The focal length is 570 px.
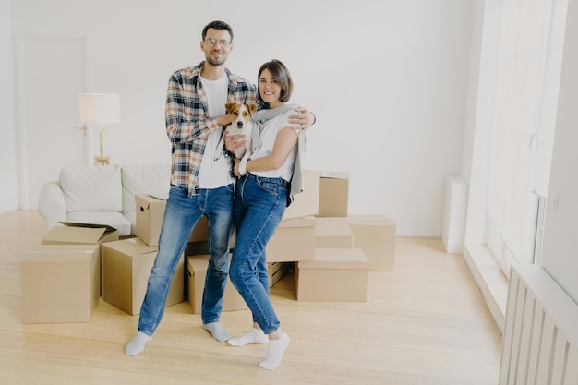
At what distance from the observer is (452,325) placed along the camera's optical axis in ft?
11.3

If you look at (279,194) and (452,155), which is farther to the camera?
(452,155)

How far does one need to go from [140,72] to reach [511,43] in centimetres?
366

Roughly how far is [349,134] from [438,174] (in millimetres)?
958

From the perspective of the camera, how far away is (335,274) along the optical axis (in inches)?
149

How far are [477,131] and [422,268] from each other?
1.28 m

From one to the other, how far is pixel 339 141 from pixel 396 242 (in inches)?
45.2

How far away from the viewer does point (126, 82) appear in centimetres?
598

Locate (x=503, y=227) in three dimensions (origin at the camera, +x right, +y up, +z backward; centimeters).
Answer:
(148, -24, -391)

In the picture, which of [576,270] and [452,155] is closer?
[576,270]

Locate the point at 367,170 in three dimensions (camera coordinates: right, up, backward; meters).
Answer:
(0.79, 0.22, -5.69)

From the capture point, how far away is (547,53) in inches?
117

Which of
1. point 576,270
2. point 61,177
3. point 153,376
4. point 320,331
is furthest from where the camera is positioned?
point 61,177

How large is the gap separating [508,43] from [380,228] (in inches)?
66.5

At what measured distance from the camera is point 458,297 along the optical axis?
3.93 m

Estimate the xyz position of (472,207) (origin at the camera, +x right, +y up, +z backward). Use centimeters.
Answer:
(158, -13, -489)

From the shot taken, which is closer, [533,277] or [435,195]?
[533,277]

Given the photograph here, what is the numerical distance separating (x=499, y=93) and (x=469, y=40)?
3.67 feet

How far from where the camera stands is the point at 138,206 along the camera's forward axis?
3648 millimetres

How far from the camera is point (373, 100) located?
18.3 ft

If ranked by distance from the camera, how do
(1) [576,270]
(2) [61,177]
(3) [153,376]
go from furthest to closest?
(2) [61,177], (3) [153,376], (1) [576,270]

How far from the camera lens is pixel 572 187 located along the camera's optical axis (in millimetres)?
2184

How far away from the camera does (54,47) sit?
20.0 ft
